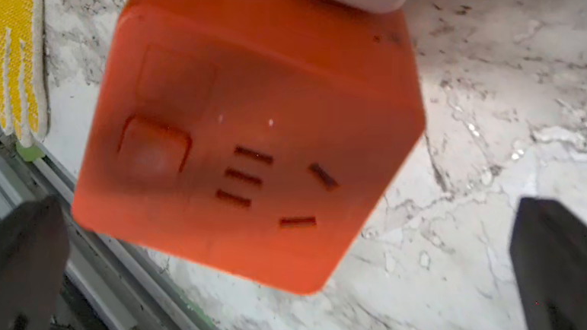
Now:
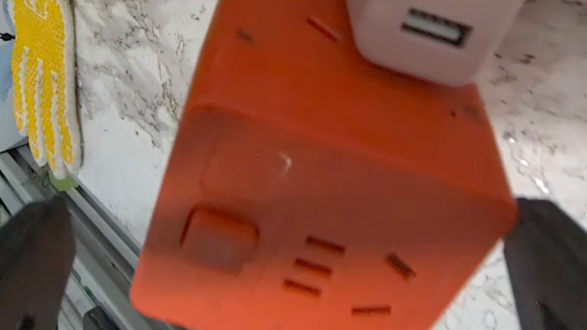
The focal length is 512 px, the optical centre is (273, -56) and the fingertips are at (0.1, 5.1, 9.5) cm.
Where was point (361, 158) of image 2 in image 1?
[283, 65]
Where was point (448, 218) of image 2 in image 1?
[367, 130]
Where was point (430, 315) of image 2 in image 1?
[352, 226]
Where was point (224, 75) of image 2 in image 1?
out of view
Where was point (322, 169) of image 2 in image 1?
[250, 80]
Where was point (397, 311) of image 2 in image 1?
[321, 222]
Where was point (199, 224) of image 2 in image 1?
[134, 132]
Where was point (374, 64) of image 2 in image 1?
out of view
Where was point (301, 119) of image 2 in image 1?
[232, 33]
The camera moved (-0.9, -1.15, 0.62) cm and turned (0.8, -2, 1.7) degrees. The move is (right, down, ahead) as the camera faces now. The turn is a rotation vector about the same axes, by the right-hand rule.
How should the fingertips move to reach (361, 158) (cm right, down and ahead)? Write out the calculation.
In image 1: (283, 65)
Lens distortion: small
With the camera's turn undone = (283, 65) rotated by (-0.8, 2, -1.7) degrees = (305, 72)
Disparity in y = 72 - 158 = -86 px
Pixels from centre = 72 - (-56) = 128 px
Depth = (focal length · move down - pixels from centre · move ahead) / disparity = (512 · (-1.15) - 128 · 0.62) / (-86) = (-588.8 - 79.36) / (-86) = -668.16 / (-86) = 7.8 cm
Right of the camera ≈ 1.3 cm
Down from the camera ≈ 3.0 cm
From the fingertips = (right, down, depth) - fingertips = (1.3, 3.0, 7.8) - (0.1, 5.1, 9.5) = (1.2, -2.1, -1.7) cm
Would the fingertips close on that exact spot? no
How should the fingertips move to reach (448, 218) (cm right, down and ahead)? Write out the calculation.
In image 1: (367, 130)
Lens distortion: small
With the camera's turn undone = (367, 130) rotated by (-0.8, 2, -1.7) degrees = (392, 136)
Disparity in y = 136 - 218 = -82 px
Pixels from centre = 136 - (-56) = 192 px
Depth = (focal length · move down - pixels from centre · move ahead) / disparity = (512 · (-1.15) - 192 · 0.62) / (-82) = (-588.8 - 119.04) / (-82) = -707.84 / (-82) = 8.6 cm
Right of the camera ≈ 2.9 cm
Down from the camera ≈ 4.3 cm
From the fingertips = (right, down, depth) - fingertips = (2.9, 4.3, 8.6) - (0.1, 5.1, 9.5) = (2.8, -0.8, -0.9) cm
Would the fingertips close on that exact spot? maybe
